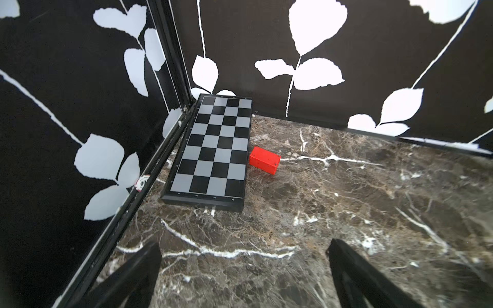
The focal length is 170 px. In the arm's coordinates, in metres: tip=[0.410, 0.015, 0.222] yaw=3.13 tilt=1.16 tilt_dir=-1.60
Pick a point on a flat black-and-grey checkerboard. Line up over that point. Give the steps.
Flat black-and-grey checkerboard: at (213, 149)
Going straight down, the gripper lands at: (235, 280)
Offset right in the picture ≈ -0.052 m
Offset up in the picture ≈ 0.205 m
Picture right, in the arm's axes = (cos(yaw), sin(yaw)) = (cos(3.13), sin(3.13)) = (-1.000, 0.012)
Picture up, in the arm's axes = (-sin(yaw), cos(yaw)) = (-0.012, -1.000)
Move = offset right × picture right + offset up × picture up = -0.052 × (-1.000, 0.012) + 0.205 × (-0.012, -1.000) = (0.050, -0.206) m
New position = tip + move = (0.410, 0.015) + (0.050, -0.206) = (0.460, -0.191) m
Distance to move = √(0.050² + (-0.206)²) = 0.212 m
Lined up to begin with (within 0.02 m)? 0.212 ≥ 0.02, so no
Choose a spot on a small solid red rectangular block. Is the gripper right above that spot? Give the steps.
Small solid red rectangular block: at (265, 160)
Going straight down, the gripper lands at: (235, 280)
Offset right in the picture ≈ 0.052 m
Offset up in the picture ≈ 0.182 m
Picture right, in the arm's axes = (cos(yaw), sin(yaw)) = (cos(3.13), sin(3.13)) = (-1.000, 0.012)
Picture up, in the arm's axes = (-sin(yaw), cos(yaw)) = (-0.012, -1.000)
Move = offset right × picture right + offset up × picture up = 0.052 × (-1.000, 0.012) + 0.182 × (-0.012, -1.000) = (-0.054, -0.181) m
New position = tip + move = (0.410, 0.015) + (-0.054, -0.181) = (0.356, -0.166) m
Distance to move = √((-0.054)² + (-0.181)²) = 0.189 m
Lined up (within 0.02 m)? 0.189 ≥ 0.02, so no
